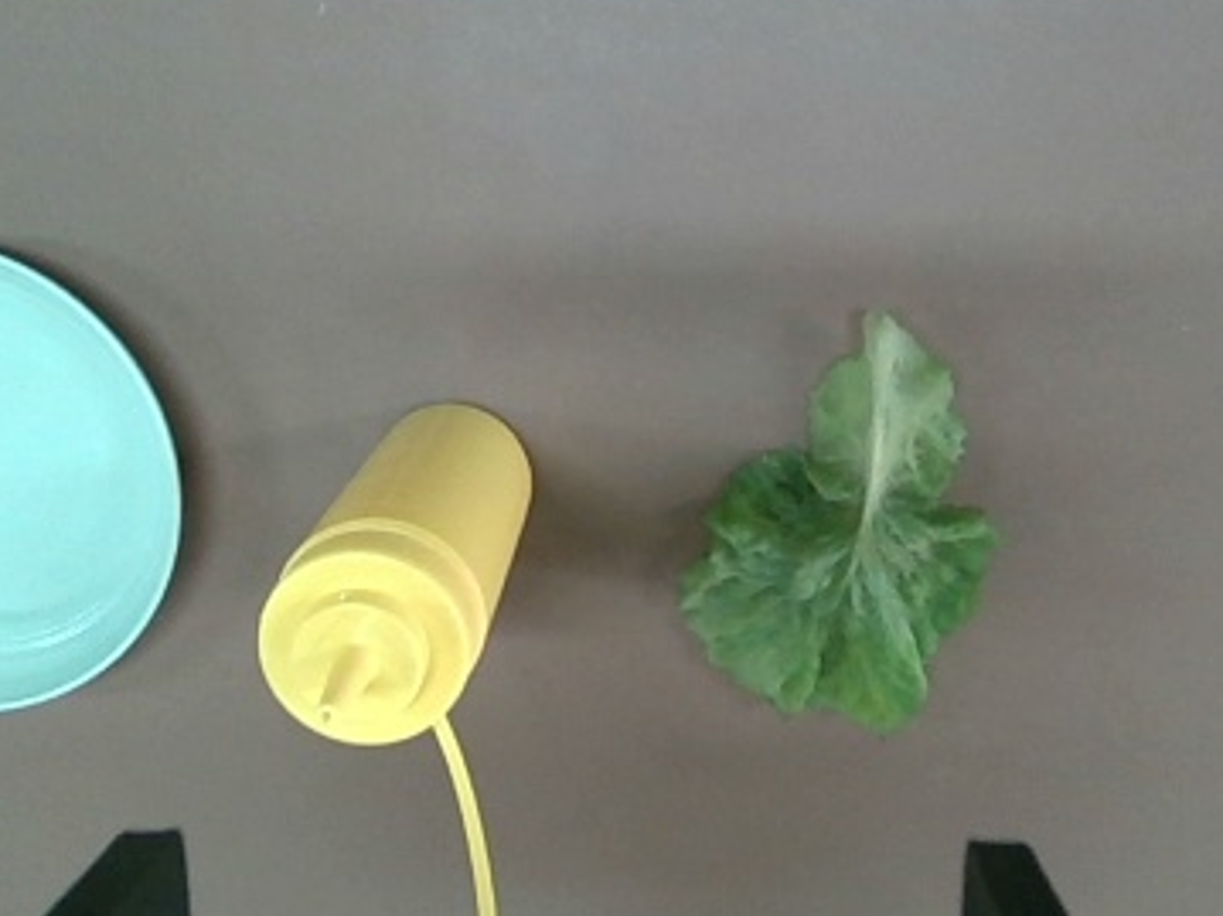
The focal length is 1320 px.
1. If a tool sweeps the yellow squeeze bottle located at <376, 614> leftward in the camera image, does the yellow squeeze bottle located at <376, 614> get closer to the leaf?
no
2. If I nudge the yellow squeeze bottle located at <376, 614> closer to the leaf, which way does it travel in the photo, left or right?
right
